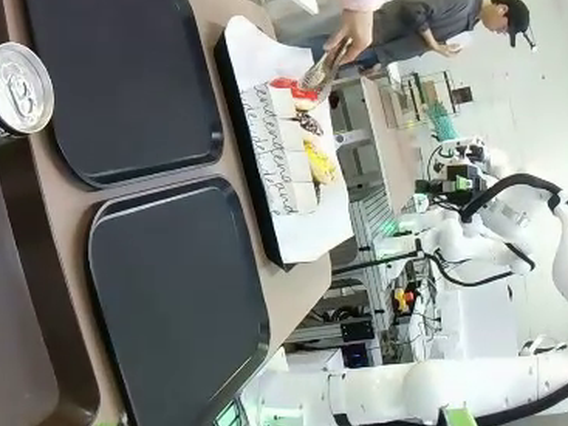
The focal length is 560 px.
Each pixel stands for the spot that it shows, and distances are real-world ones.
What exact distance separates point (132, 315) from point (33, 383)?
0.146 metres

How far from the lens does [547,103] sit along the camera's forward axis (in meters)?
4.305

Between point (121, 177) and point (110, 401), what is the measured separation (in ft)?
0.717

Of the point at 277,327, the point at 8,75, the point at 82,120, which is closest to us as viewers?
the point at 8,75

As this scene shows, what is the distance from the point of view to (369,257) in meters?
2.641

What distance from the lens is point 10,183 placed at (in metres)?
0.386

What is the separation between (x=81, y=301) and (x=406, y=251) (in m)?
2.367

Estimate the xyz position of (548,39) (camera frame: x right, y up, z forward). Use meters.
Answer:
(2.194, 1.472, 4.162)

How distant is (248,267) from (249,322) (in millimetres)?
79

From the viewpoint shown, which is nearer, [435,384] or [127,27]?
[127,27]

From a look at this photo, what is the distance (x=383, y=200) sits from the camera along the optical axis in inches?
104.34

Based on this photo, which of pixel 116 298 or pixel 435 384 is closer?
pixel 116 298

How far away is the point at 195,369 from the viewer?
601 mm

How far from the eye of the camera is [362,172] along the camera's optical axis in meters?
2.561

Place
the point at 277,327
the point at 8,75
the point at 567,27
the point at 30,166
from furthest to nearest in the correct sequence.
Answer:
the point at 567,27, the point at 277,327, the point at 30,166, the point at 8,75

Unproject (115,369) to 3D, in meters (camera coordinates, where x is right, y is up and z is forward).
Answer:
(-0.151, -0.138, 0.469)

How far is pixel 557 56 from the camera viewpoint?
4.184 meters

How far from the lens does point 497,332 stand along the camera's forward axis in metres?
2.700

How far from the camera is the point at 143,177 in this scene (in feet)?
1.893

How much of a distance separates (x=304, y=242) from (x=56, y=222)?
506 millimetres

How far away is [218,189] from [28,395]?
0.420 metres

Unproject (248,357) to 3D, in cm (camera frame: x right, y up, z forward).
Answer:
(-4.7, -19.2, 72.6)
